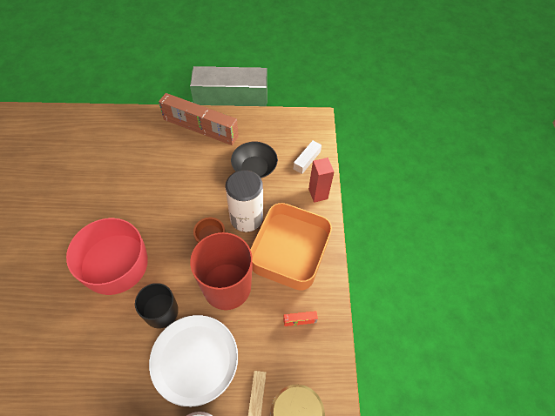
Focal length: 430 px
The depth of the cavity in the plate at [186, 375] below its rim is 1.6 cm.
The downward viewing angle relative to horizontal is 59 degrees.
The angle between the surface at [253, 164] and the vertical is 90 degrees.
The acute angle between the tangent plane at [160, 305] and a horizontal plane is 0 degrees.
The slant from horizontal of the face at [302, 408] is 0 degrees.
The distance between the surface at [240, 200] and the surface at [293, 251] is 15.6 cm.
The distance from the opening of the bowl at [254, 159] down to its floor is 2.5 cm.
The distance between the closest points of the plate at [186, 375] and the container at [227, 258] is 2.2 cm.
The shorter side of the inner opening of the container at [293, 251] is 12.1 cm.
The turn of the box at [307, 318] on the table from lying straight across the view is 7 degrees.
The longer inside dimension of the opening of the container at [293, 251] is 13.6 cm.
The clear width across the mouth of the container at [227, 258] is 9.4 cm.
